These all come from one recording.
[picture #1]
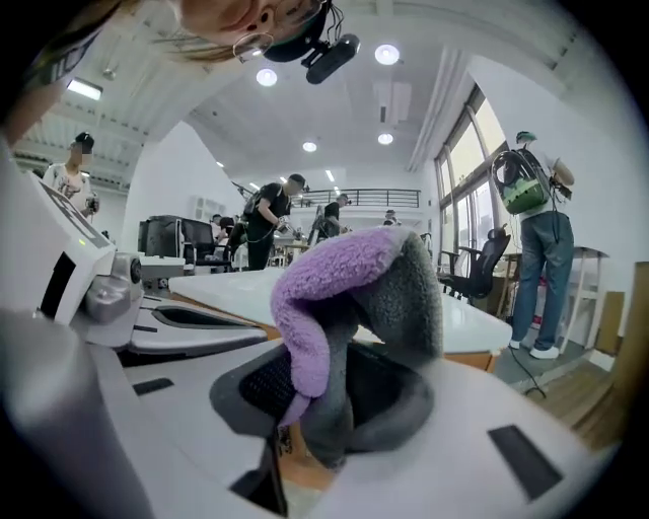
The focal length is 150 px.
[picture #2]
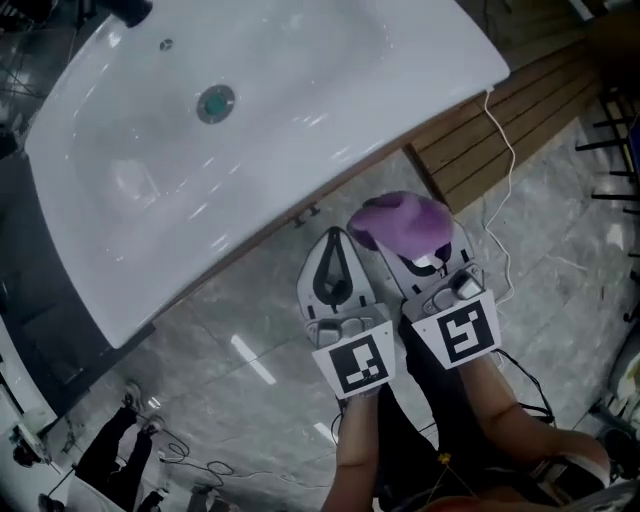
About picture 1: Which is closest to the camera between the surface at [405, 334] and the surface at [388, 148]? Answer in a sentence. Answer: The surface at [405, 334] is closer to the camera.
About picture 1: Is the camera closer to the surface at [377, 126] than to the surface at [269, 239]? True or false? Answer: false
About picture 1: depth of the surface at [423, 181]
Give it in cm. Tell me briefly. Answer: Close to 444 cm.
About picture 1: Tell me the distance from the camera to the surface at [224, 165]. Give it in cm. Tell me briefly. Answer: 478 cm or so.
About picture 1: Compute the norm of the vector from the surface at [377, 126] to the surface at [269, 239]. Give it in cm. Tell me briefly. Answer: Straight line: 489 cm.
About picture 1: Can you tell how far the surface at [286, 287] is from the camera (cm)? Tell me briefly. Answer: Approximately 7 cm.
